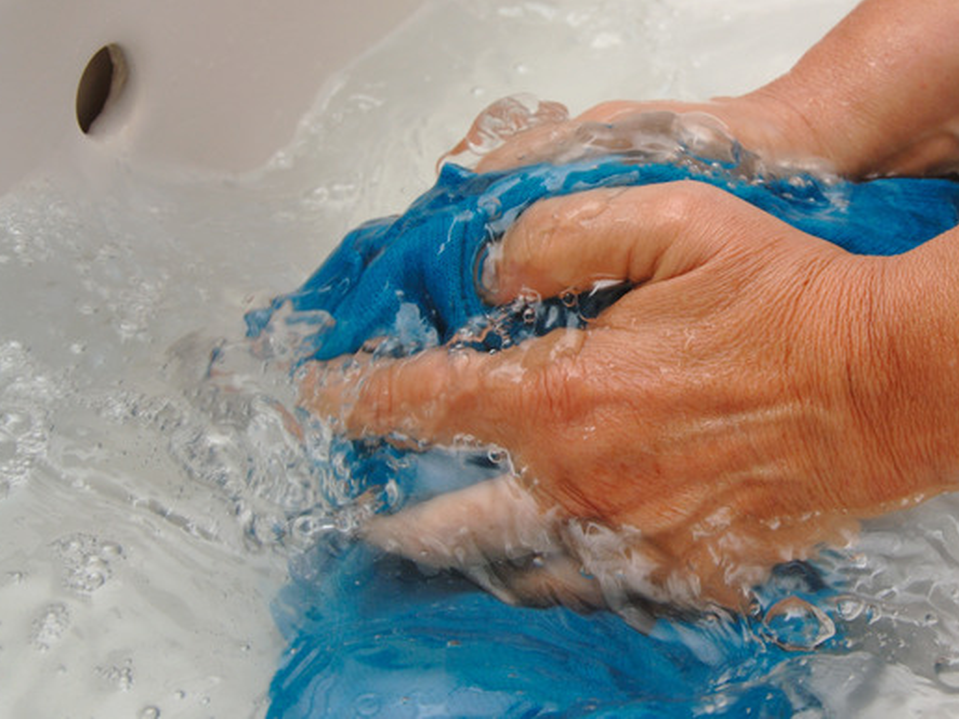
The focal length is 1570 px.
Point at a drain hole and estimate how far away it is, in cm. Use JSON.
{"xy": [101, 84], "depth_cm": 54.7}
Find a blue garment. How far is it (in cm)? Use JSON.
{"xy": [489, 203], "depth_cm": 44.0}
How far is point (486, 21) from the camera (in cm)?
66.8
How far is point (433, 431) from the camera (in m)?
0.43
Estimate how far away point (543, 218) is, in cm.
43.3
